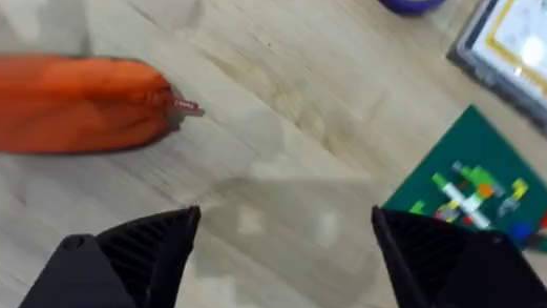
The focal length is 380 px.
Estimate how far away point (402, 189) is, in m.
0.417
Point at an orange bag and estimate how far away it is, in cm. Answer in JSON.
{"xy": [37, 103], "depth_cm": 28.4}
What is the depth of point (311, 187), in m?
0.404
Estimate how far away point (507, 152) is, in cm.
43.6
